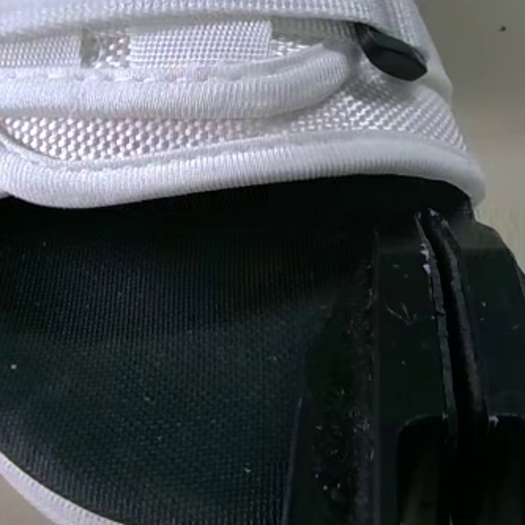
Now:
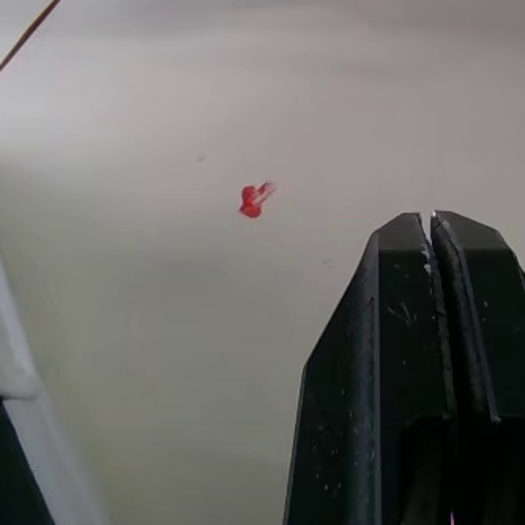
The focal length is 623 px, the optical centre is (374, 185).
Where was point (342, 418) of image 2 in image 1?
on the gripper
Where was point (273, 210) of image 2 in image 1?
out of view
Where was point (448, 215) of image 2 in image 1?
on the gripper
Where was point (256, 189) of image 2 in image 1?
out of view
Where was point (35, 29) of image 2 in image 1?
out of view
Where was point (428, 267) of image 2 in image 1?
on the gripper
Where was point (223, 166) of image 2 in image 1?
out of view
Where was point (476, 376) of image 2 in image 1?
on the gripper
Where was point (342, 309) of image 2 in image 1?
on the gripper
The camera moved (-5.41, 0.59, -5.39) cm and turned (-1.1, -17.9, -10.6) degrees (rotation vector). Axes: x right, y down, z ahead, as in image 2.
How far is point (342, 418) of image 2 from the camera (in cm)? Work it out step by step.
Match in image 1: it moves with the camera, so can't triangulate
Depth by eye ≈ 6.0 cm
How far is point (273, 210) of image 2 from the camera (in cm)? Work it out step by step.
Match in image 1: out of view, so can't triangulate
Depth by eye ≈ 19.0 cm
